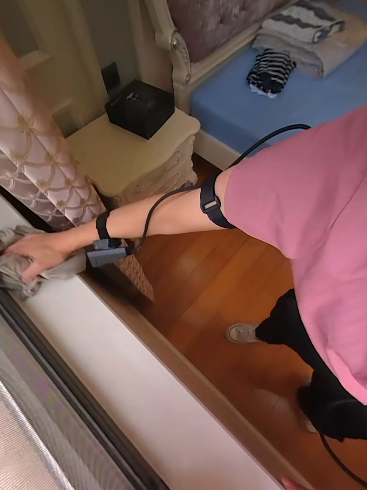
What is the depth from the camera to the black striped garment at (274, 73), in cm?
122.9
